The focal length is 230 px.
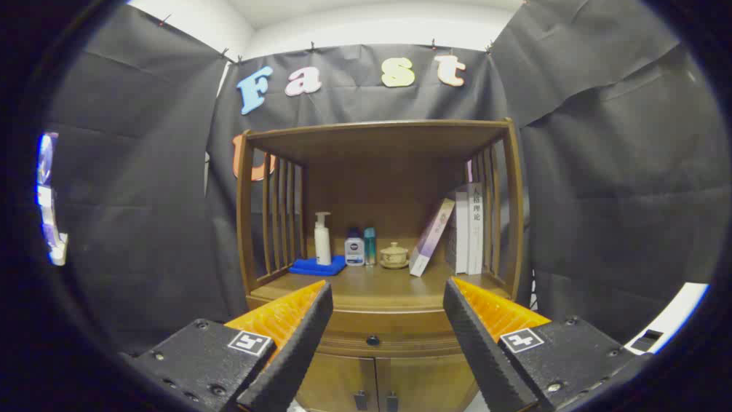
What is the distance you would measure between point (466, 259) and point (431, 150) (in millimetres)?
334

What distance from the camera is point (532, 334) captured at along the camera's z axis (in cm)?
6.2

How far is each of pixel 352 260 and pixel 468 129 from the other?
0.54 metres

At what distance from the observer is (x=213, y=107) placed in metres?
1.13

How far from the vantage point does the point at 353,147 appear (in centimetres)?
53.7

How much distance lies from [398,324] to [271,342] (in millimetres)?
364

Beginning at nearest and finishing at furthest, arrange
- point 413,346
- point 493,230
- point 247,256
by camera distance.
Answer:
1. point 413,346
2. point 247,256
3. point 493,230

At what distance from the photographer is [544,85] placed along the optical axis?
680 mm

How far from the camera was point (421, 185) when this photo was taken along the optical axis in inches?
28.30

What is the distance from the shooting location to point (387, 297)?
0.45 meters

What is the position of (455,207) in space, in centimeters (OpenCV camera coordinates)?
(22.3, 0.5, 55.5)

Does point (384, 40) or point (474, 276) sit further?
point (384, 40)

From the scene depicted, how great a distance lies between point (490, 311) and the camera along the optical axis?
99 mm

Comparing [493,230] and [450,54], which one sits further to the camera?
[450,54]

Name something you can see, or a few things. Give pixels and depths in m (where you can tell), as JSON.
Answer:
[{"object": "drawer knob", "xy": [372, 341], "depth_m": 0.375}, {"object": "cabinet", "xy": [379, 383]}]

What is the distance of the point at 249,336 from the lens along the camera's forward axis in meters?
0.07

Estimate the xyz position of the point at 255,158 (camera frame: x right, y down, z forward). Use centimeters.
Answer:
(-59.4, -27.6, 111.9)

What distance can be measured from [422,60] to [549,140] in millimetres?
953
